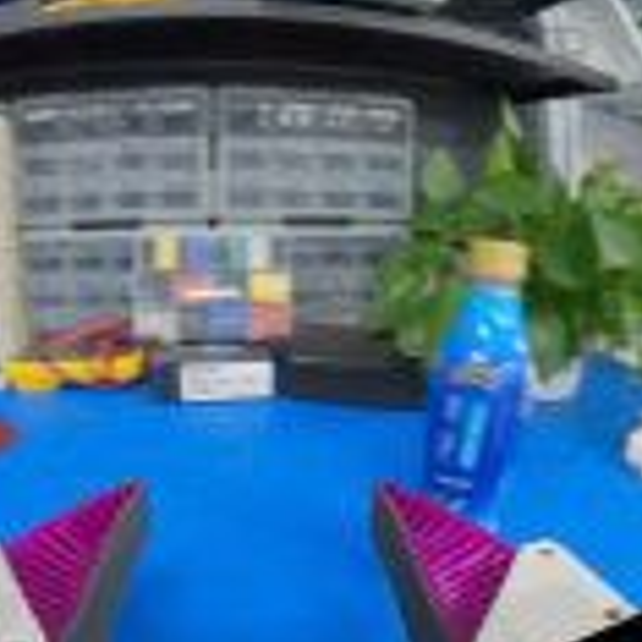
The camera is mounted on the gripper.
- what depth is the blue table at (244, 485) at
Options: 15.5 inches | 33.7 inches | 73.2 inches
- 15.5 inches
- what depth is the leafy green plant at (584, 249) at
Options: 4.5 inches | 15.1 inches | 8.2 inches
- 15.1 inches
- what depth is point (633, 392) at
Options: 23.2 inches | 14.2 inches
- 23.2 inches
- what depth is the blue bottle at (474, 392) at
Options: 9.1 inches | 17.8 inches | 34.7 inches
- 9.1 inches
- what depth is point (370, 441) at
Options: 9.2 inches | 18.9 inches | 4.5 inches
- 18.9 inches
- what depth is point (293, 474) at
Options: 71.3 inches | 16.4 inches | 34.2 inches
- 16.4 inches
